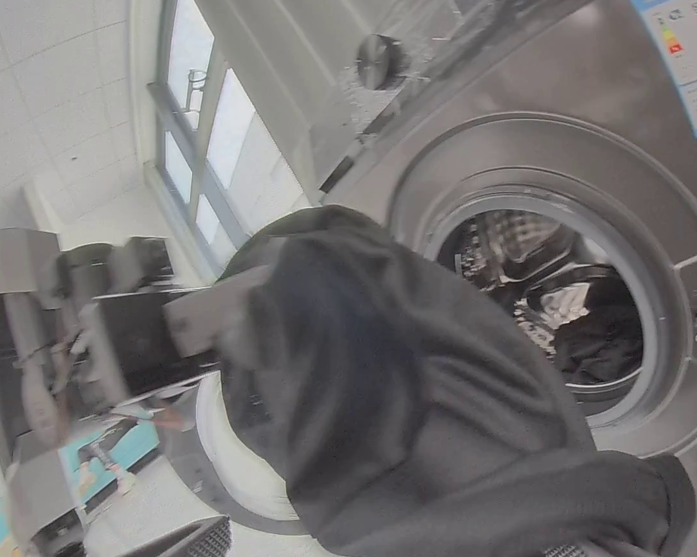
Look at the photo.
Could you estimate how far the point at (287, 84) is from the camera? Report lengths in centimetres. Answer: 107.5cm.
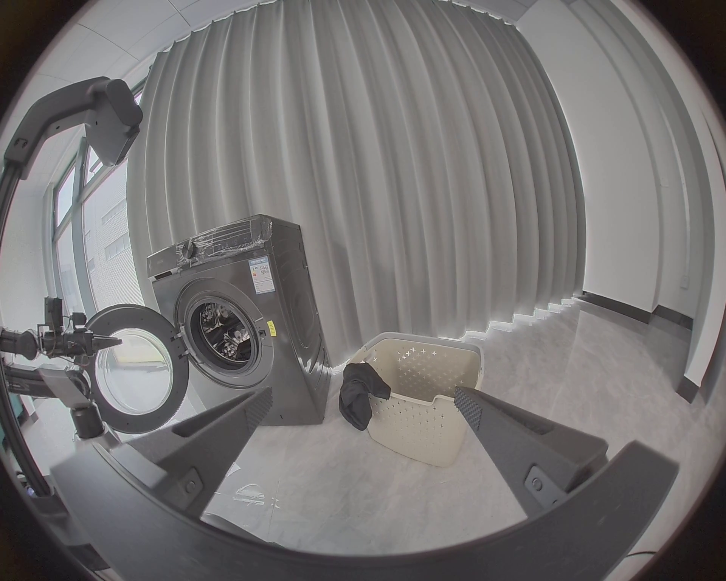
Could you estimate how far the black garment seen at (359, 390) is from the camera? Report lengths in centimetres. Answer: 46.8cm.
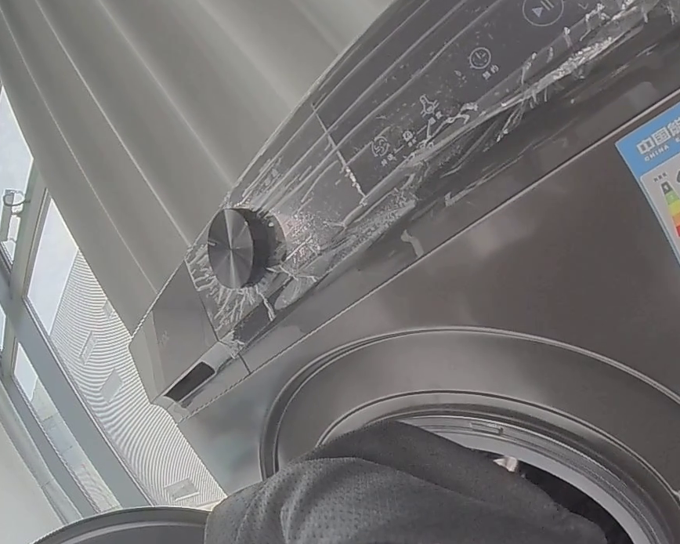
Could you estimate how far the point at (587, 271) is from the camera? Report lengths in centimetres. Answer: 18.4cm.
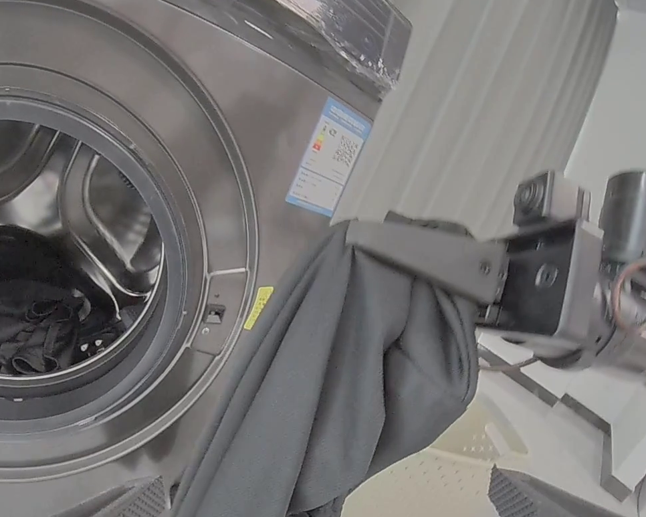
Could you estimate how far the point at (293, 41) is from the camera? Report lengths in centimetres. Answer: 27.2cm.
